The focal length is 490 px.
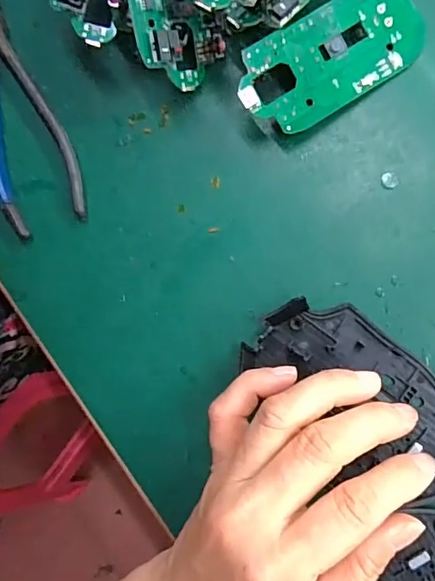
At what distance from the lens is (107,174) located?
0.270 metres

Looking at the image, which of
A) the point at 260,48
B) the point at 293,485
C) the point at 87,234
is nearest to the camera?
the point at 293,485

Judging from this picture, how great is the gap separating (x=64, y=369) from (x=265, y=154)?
154 mm

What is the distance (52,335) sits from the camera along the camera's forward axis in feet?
0.870

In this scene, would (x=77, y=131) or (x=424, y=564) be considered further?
(x=77, y=131)

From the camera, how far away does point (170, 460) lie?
248 millimetres

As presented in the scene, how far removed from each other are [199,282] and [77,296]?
0.066 meters

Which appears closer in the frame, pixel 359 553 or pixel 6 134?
pixel 359 553

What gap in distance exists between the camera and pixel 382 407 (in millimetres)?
189

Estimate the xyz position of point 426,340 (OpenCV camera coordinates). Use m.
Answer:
(0.103, 0.025, 0.232)

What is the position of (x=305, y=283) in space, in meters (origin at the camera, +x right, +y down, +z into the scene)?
(0.045, -0.003, 0.245)

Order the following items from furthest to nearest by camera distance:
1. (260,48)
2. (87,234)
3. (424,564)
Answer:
(87,234) → (260,48) → (424,564)

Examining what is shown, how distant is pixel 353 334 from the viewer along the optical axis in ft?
0.775

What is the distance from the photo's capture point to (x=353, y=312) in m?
0.238

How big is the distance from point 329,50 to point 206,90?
6.6 centimetres

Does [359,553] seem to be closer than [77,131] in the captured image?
Yes

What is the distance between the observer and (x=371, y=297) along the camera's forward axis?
0.784 ft

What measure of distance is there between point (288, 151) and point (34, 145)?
0.455 feet

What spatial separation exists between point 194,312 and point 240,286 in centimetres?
2.8

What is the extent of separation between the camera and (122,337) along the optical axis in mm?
258

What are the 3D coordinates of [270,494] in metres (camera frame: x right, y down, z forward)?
(0.019, 0.075, 0.174)

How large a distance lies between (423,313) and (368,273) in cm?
3.4

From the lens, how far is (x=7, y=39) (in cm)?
28.7
